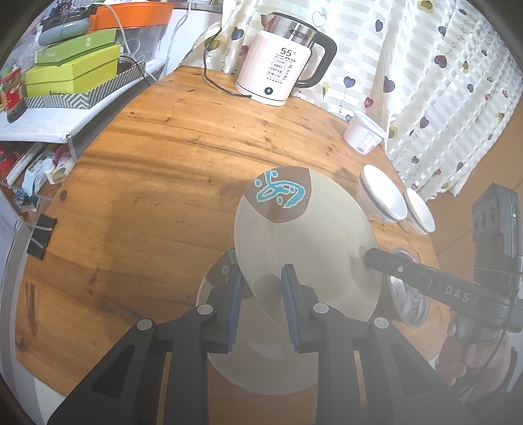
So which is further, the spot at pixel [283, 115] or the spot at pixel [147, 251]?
spot at pixel [283, 115]
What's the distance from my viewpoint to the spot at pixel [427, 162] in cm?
75.3
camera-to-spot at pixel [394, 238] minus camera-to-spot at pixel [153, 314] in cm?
19.1
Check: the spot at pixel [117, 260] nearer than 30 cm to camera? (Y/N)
Y
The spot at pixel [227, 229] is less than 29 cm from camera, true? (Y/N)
Y
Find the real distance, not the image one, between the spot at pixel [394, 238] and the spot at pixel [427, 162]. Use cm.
81.7
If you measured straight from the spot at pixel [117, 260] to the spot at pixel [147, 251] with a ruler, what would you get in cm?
3.2
